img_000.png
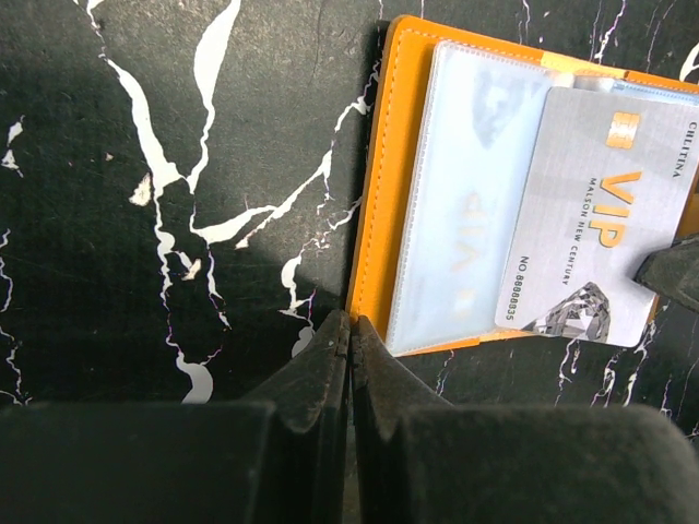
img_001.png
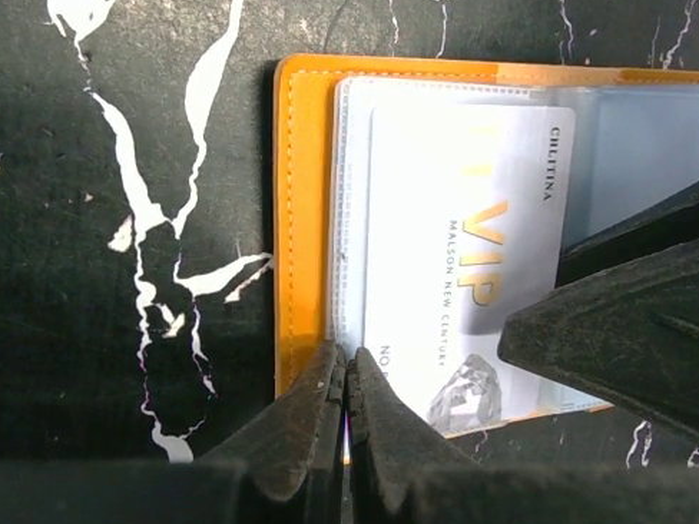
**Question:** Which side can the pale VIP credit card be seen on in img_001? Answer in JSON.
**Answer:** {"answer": "right"}

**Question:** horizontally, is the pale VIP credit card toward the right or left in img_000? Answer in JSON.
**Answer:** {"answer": "right"}

